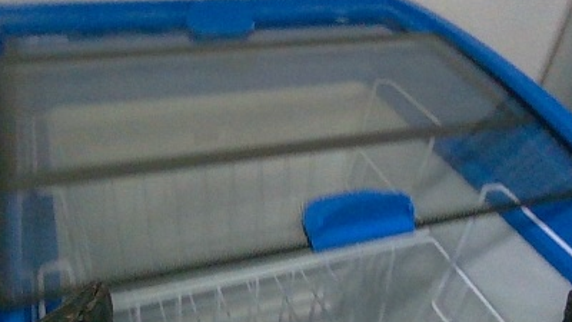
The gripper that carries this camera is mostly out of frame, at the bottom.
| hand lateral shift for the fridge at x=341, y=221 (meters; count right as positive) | 0.029 |
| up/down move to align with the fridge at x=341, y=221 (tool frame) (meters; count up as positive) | -0.143 |
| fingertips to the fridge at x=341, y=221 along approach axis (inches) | 9.6 |
